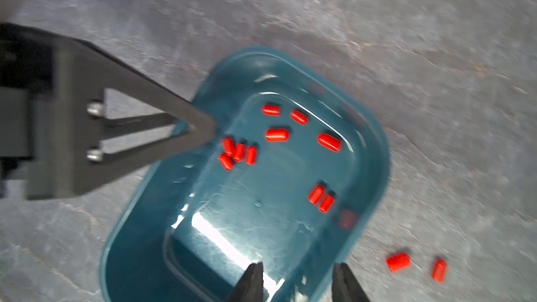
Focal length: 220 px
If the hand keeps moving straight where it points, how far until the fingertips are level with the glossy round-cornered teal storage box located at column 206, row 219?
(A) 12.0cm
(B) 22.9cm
A
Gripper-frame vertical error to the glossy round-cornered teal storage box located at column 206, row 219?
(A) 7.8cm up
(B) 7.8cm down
B
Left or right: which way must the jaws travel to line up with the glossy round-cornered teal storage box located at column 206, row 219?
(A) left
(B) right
A
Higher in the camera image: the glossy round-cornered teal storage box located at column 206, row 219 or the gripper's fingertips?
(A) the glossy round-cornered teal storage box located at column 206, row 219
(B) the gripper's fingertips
A
